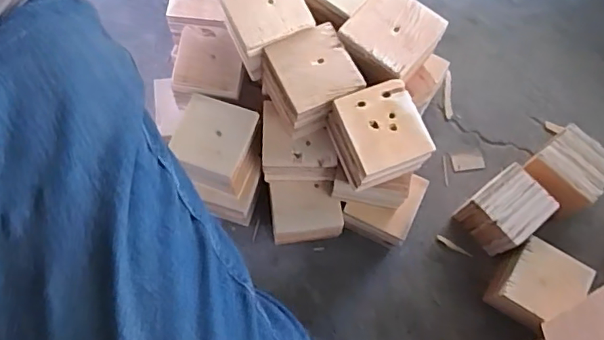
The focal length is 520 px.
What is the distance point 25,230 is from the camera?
0.846ft

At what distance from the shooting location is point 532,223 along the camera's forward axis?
2.209 ft

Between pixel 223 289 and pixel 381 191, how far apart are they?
1.260 ft

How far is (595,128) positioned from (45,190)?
0.841 metres

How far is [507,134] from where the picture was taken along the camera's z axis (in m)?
0.819

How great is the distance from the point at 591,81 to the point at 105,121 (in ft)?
2.750

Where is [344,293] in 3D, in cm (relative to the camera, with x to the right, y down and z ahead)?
(6.0, 17.3, 73.6)

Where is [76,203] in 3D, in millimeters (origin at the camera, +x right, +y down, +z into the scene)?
(-114, 17, 260)

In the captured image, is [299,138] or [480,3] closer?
[299,138]

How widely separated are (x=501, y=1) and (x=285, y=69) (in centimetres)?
51.4

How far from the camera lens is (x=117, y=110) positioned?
0.300 meters

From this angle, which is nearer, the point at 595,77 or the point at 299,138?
the point at 299,138

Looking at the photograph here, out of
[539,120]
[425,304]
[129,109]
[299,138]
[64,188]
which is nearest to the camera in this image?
[64,188]

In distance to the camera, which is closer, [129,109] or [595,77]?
[129,109]

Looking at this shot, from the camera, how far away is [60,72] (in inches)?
11.56

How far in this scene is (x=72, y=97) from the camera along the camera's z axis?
0.938ft

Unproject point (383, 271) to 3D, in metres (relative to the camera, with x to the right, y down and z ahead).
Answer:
(0.114, 0.143, 0.737)

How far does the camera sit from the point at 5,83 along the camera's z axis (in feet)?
0.921

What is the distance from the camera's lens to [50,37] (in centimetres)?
30.8

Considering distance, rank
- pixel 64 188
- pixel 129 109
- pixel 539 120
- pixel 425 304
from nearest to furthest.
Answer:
1. pixel 64 188
2. pixel 129 109
3. pixel 425 304
4. pixel 539 120

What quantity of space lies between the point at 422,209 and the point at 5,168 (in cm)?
60.0

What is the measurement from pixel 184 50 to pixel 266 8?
13.4cm

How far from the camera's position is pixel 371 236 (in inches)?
29.25
